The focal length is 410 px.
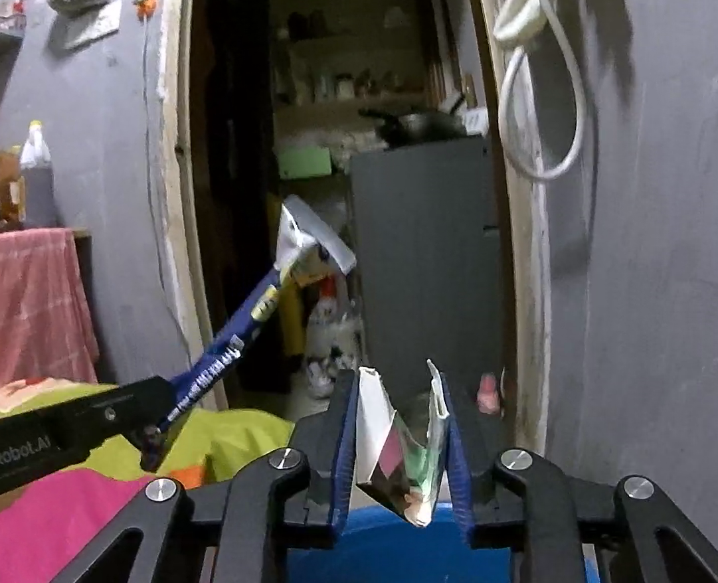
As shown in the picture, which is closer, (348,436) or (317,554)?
(348,436)

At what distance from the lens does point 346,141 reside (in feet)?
6.275

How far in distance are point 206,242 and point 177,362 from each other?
10.57 inches

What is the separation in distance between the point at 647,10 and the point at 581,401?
77.4cm

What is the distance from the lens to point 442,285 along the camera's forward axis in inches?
44.14

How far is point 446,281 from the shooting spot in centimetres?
112.0

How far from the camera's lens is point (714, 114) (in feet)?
1.015

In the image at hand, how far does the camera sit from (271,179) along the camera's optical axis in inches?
65.09

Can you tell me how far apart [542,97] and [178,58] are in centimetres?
75.1

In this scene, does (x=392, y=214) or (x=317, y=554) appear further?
(x=392, y=214)

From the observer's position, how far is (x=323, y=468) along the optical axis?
0.079 m

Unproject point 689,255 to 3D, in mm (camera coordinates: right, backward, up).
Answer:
(438, -411, 44)

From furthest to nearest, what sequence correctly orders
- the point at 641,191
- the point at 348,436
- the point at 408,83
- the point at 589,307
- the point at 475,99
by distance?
the point at 408,83
the point at 475,99
the point at 589,307
the point at 641,191
the point at 348,436

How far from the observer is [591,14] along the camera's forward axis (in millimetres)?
505

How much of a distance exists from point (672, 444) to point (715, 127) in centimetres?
45.8

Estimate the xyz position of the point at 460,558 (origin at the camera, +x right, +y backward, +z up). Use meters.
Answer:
(0.093, -0.326, -0.260)

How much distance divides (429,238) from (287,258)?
37.51 inches

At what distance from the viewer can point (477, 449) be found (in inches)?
3.26

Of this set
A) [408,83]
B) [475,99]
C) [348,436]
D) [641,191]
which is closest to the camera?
[348,436]

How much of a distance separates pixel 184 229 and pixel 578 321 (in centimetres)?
82.2

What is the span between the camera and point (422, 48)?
1.781 metres

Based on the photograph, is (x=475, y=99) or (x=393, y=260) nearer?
(x=393, y=260)

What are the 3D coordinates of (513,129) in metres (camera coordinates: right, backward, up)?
(0.257, -0.617, 0.273)
